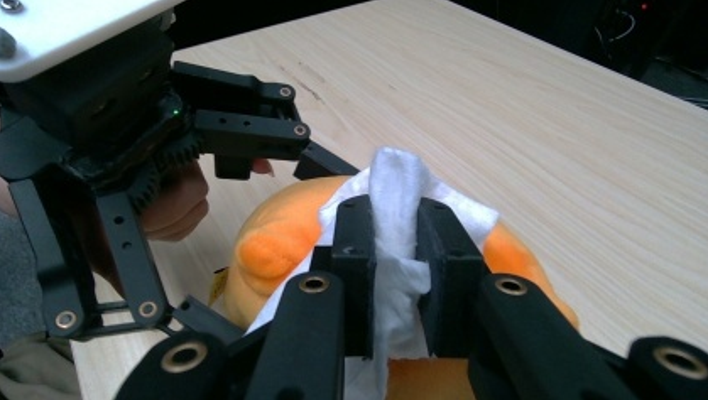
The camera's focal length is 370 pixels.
is the surface at (575, 201) nearer to camera compared to the surface at (424, 240)
Answer: No.
Which is the far one, the surface at (355, 277) or the surface at (318, 115)?
Answer: surface at (318, 115)
Need to know the nearer one: the surface at (686, 162) or the surface at (639, 53).
Answer: surface at (686, 162)
What's the depth to the surface at (134, 353) (inches)? Digits only.
Answer: 8.4
How far do you reckon the surface at (318, 115) is from the surface at (134, 353) (inches)? Digits only.
Answer: 10.1
Can you measure the surface at (639, 53) to the surface at (355, 277) (inches)? Digits only.
Answer: 72.6
Can you measure the surface at (686, 162) to the surface at (424, 240) (inches)? Digits only.
Answer: 15.2
